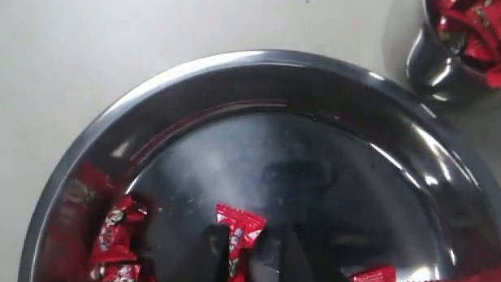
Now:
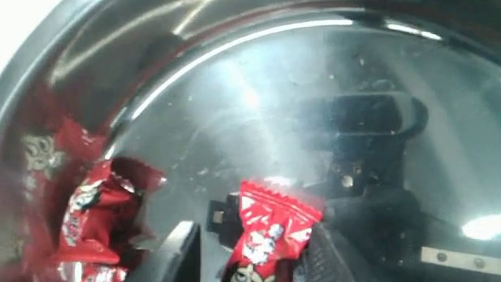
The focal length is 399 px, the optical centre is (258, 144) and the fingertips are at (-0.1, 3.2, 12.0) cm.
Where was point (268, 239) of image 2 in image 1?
[234, 237]
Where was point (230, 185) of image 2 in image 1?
[208, 208]
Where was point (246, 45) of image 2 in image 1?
[212, 124]
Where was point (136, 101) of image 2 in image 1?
[145, 158]
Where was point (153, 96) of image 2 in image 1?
[156, 155]
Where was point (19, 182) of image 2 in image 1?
[64, 212]
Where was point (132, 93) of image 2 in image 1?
[143, 154]
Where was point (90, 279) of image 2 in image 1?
[116, 272]
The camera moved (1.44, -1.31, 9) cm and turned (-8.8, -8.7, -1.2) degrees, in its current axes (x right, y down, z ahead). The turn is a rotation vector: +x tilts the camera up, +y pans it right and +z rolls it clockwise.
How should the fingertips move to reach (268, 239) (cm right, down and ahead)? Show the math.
Same point in image 1: (234, 237)
Lens distortion: small
Corrected for the turn = (234, 237) rotated by (8.8, 8.7, 1.2) degrees = (293, 174)
Shift in y = 174 - 239 = -65 px
Pixels from centre = 174 - 144 = 30 px
Depth = (focal length * move down - pixels from centre * move ahead) / shift = (399 * (-1.31) - 30 * 9) / (-65) = (-522.69 - 270) / (-65) = -792.69 / (-65) = 12.2 cm
Right of the camera = (x - centre x) * depth / focal length = (268 - 258) * 12.2 / 399 = 0.3 cm
Down from the camera = (y - centre y) * depth / focal length = (239 - 144) * 12.2 / 399 = 2.9 cm
Offset = (right, down, depth) - fingertips = (0.3, 2.9, 12.2) - (-0.1, 3.2, 12.0) = (0.4, -0.3, 0.2) cm
Would closing now pinch that exact spot? yes
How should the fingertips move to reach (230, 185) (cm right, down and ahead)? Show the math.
Same point in image 1: (208, 208)
Lens distortion: small
Corrected for the turn = (208, 208) rotated by (8.8, 8.7, 1.2) degrees = (269, 145)
Shift in y = 145 - 185 = -40 px
Pixels from centre = 145 - 144 = 1 px
Depth = (focal length * move down - pixels from centre * move ahead) / shift = (399 * (-1.31) - 1 * 9) / (-40) = (-522.69 - 9) / (-40) = -531.69 / (-40) = 13.3 cm
Right of the camera = (x - centre x) * depth / focal length = (230 - 258) * 13.3 / 399 = -0.9 cm
Down from the camera = (y - centre y) * depth / focal length = (185 - 144) * 13.3 / 399 = 1.4 cm
Offset = (right, down, depth) - fingertips = (-0.9, 1.4, 13.3) - (-0.1, 3.2, 12.0) = (-0.8, -1.8, 1.3) cm
Would closing now pinch that exact spot? no
